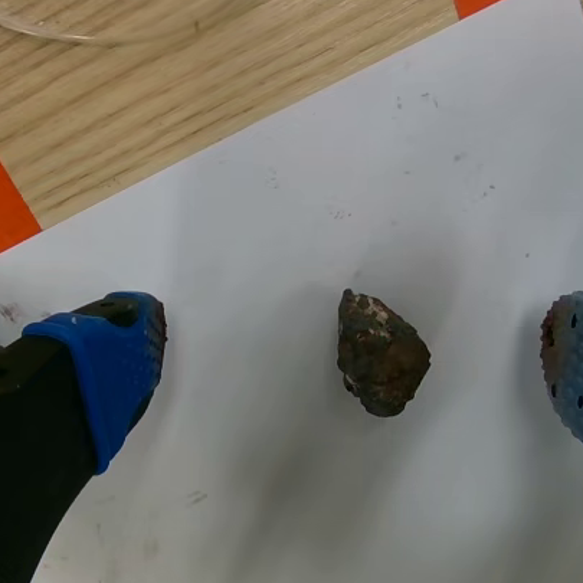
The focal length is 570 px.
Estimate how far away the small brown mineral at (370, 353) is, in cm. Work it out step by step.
True size ≈ 2.0 cm
Edge pixels: (339, 328), (415, 389)
Apparent size = √((415 - 339)² + (389 - 328)²) = 97 px
Distance = focal length · true size / apparent size = 570 · 2.0 / 97 = 11.8 cm
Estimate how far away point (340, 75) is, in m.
0.112
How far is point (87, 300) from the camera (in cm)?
12.6
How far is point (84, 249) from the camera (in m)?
0.123
